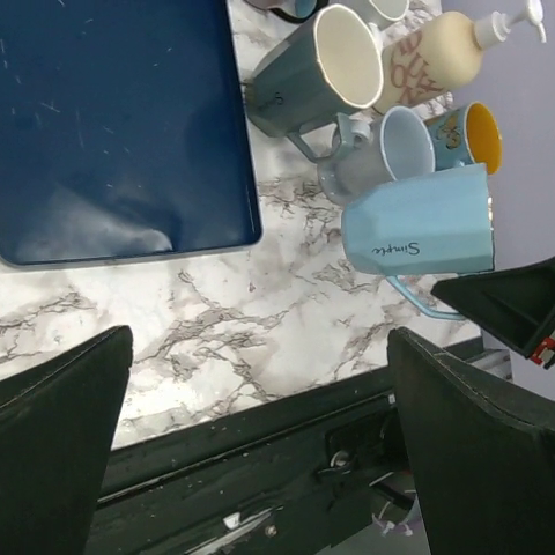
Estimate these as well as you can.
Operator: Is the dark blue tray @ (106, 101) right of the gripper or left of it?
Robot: Left.
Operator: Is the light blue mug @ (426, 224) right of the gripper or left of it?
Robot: Right.
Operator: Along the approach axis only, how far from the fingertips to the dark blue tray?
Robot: 250 mm.
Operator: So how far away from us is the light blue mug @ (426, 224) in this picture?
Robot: 327 mm.
